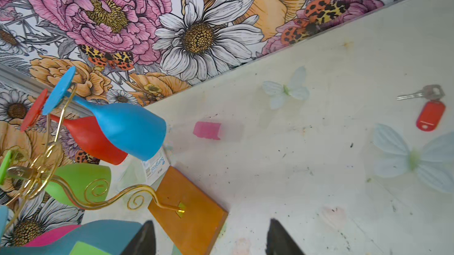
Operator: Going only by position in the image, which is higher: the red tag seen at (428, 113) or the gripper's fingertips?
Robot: The red tag seen at (428, 113)
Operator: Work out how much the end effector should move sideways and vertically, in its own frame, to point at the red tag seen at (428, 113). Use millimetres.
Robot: Right 326 millimetres, down 53 millimetres
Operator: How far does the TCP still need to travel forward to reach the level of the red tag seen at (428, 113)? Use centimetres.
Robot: 21.7 centimetres
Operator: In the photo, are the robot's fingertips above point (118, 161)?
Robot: No
